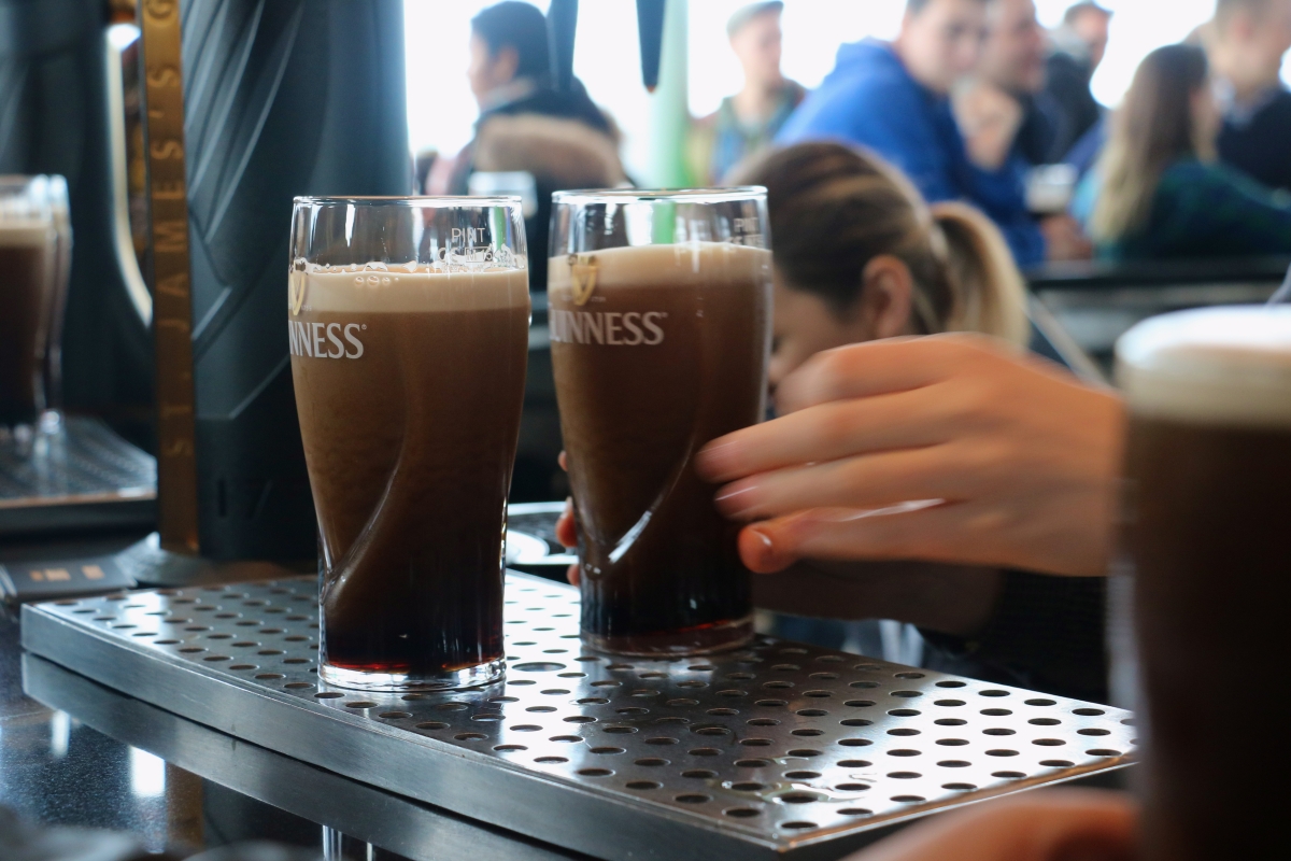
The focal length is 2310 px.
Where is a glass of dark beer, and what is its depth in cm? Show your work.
Pixel: (408, 426)
Edge pixels: (408, 198), (412, 686)
Span in pixels = sqrt((412 - 408)^2 + (686 - 198)^2) = 488 px
True span ≈ 16.3 cm
Depth = focal length * true span / span in pixels = 2310 * 16.3 / 488 = 77.2 cm
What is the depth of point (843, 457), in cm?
77.4
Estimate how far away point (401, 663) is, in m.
0.773
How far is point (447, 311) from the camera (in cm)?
76.4
